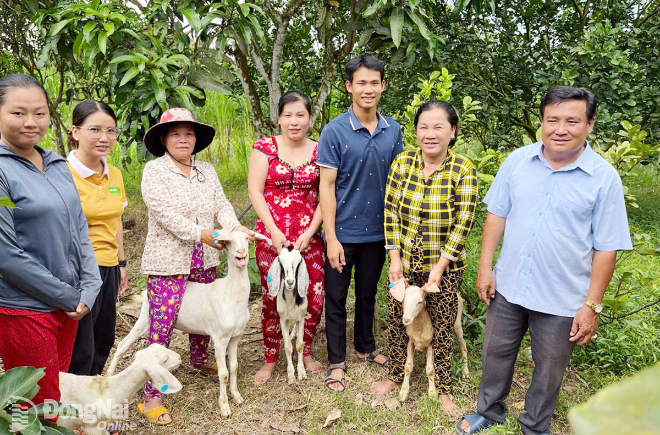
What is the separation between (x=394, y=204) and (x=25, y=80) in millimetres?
2086

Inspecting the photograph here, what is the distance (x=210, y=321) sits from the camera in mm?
3182

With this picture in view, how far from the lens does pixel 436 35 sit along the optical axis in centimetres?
391

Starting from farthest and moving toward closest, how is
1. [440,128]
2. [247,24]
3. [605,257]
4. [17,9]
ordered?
[17,9], [247,24], [440,128], [605,257]

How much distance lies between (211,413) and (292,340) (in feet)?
2.61

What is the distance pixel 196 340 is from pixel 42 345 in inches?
59.6

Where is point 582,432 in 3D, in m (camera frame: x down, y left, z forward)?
(0.16, -0.19, 0.36)

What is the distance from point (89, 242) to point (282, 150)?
1.41 metres

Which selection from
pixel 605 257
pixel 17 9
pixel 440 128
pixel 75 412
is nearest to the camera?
pixel 75 412

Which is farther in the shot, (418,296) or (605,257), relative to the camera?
(418,296)

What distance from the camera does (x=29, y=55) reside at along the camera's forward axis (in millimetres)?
5703

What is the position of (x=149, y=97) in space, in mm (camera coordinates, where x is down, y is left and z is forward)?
(-819, 1234, 3316)

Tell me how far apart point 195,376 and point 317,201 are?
161 cm

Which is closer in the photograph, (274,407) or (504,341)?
(504,341)

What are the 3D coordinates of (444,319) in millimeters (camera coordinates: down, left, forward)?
(665, -749, 3172)

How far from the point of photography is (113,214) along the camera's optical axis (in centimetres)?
293

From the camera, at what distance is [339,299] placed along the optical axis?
354 cm

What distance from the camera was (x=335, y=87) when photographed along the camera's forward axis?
579 centimetres

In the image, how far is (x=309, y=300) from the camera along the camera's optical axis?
3.63m

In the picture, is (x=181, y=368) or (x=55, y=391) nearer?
(x=55, y=391)

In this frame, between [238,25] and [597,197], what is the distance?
265 centimetres

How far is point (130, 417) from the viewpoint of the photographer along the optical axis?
10.4 feet

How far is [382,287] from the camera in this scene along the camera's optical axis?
468cm
